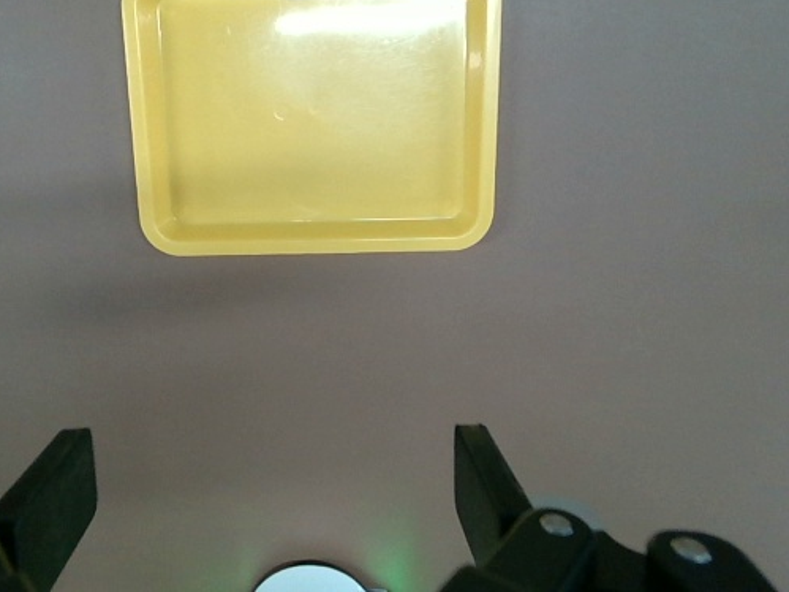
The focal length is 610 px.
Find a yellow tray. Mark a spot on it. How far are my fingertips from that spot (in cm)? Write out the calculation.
Where the fingertips would meet: pixel (275, 437), depth ~ 16.4 cm
Yellow tray: pixel (313, 97), depth ~ 57.4 cm
Ahead = object depth - fingertip depth = 57.4 - 16.4 = 41.0 cm
Right of the fingertips ~ 0.9 cm
Down from the fingertips ~ -17.0 cm
Total distance = sqrt(ahead**2 + right**2 + down**2) = sqrt(41.0**2 + 0.9**2 + (-17.0)**2) = 44.4 cm
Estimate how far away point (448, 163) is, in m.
0.58
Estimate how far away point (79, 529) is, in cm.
13.8
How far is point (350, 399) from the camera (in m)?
0.64
